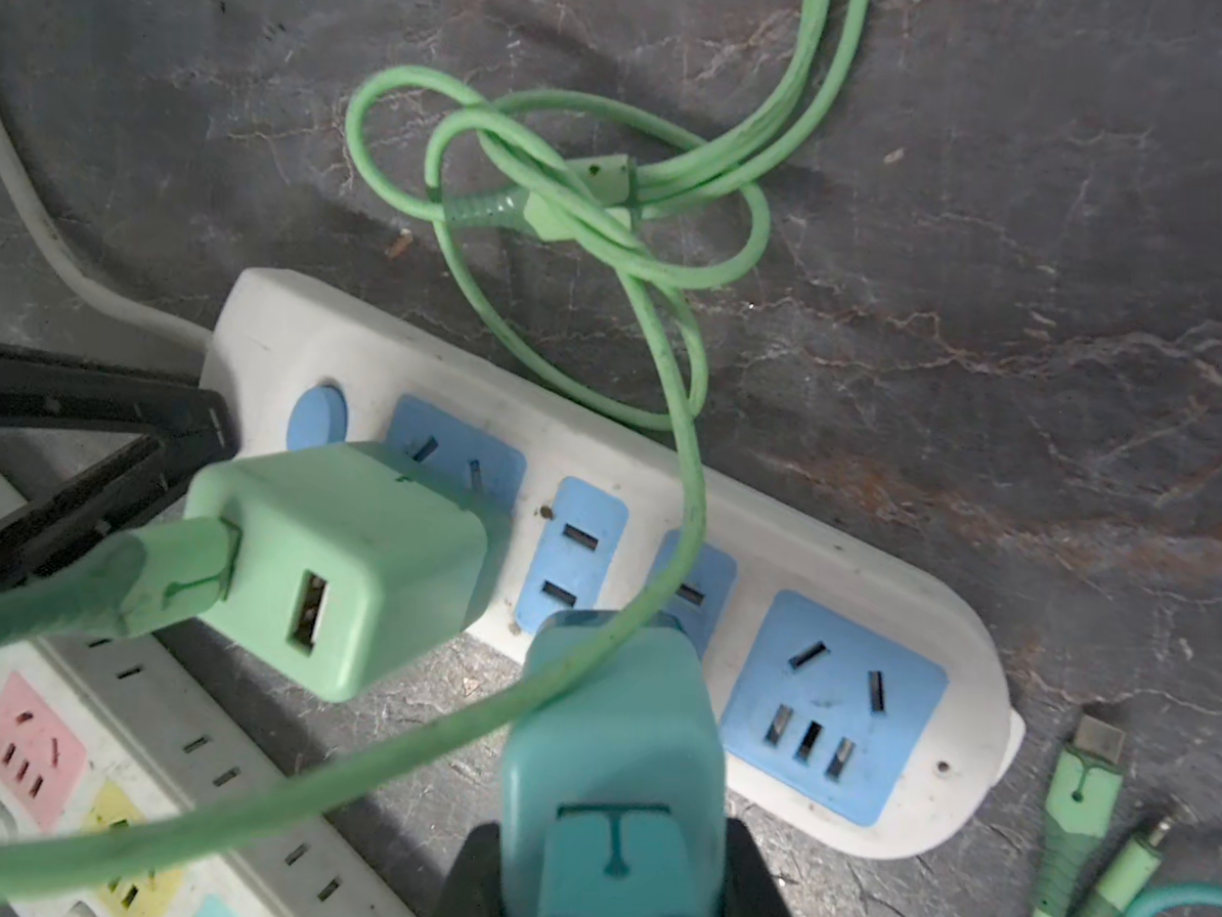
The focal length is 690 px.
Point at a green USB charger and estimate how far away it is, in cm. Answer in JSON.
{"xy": [340, 564], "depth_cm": 11.6}
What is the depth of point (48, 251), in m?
0.216
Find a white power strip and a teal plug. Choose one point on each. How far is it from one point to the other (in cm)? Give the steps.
White power strip: at (976, 733), depth ≈ 12.5 cm
Teal plug: at (611, 743), depth ≈ 7.6 cm
Difference across the image ≈ 6.9 cm
Depth difference = 12.5 - 7.6 = 4.9 cm
Distance = sqrt(difference across the image^2 + depth difference^2) = sqrt(6.9^2 + 4.9^2) = 8.5 cm
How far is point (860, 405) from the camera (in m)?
0.152
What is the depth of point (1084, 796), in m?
0.139
